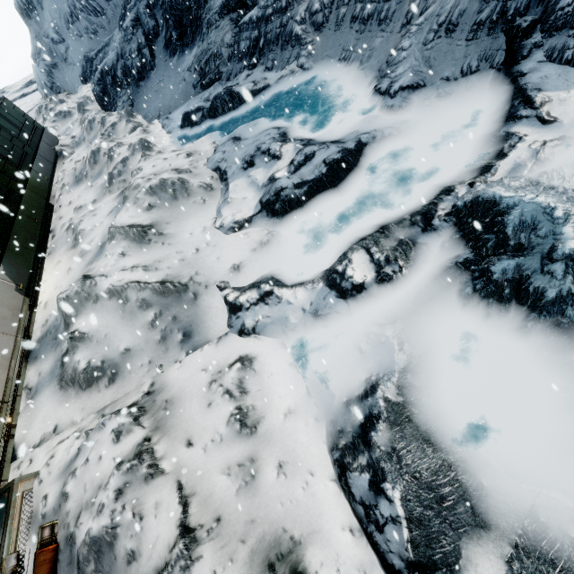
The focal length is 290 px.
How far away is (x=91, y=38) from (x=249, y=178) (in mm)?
27974

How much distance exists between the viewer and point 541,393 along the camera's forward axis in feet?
11.3

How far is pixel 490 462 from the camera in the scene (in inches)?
132

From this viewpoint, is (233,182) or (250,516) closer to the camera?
(250,516)

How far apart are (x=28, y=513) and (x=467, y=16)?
12414 mm

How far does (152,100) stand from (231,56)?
5225 mm

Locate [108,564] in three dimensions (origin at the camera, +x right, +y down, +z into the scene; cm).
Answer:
(-224, 350, 362)

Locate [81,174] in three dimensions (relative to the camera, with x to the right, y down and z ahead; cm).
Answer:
(-866, -473, 1207)

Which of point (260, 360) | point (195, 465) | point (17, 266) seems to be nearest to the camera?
point (195, 465)

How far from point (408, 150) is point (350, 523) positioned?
6.46 meters

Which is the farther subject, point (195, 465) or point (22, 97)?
point (22, 97)

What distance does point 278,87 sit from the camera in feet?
31.4

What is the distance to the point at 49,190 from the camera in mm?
12328

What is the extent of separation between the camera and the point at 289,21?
9625mm

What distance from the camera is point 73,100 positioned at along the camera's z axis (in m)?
22.9

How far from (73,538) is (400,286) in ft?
19.1

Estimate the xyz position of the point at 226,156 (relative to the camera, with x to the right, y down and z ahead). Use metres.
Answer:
(-1.81, -3.90, 8.58)

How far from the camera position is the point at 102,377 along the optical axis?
5.85 m

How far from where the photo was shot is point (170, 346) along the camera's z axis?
583cm

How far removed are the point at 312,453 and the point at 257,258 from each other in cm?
387

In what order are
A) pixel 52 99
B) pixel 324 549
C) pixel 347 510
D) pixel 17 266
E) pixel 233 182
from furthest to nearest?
pixel 52 99, pixel 17 266, pixel 233 182, pixel 347 510, pixel 324 549

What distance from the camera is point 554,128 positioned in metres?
4.51

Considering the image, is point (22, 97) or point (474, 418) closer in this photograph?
point (474, 418)
